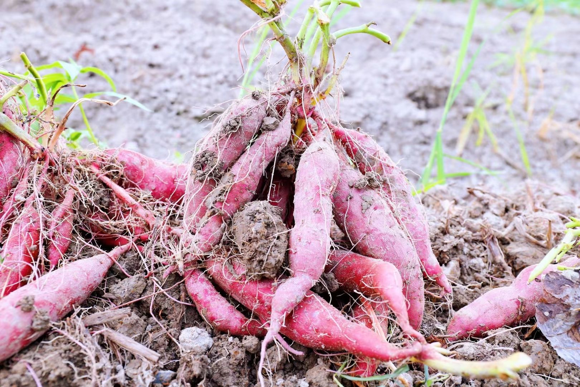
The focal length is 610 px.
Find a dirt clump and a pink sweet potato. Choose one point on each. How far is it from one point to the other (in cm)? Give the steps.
Dirt clump: at (260, 238), depth: about 51.1 cm
Pink sweet potato: at (310, 319), depth: about 49.7 cm
Offset in the image plane: about 7.7 cm
Depth offset = 51.1 - 49.7 = 1.4 cm
Distance = sqrt(offset in the image plane^2 + depth offset^2) = sqrt(7.7^2 + 1.4^2) = 7.8 cm
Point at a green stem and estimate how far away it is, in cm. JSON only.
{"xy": [325, 44], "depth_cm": 54.1}
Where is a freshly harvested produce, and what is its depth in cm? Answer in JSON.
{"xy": [377, 234], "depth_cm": 54.9}
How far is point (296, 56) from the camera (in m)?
0.554
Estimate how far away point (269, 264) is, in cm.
50.8
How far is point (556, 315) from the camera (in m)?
0.547
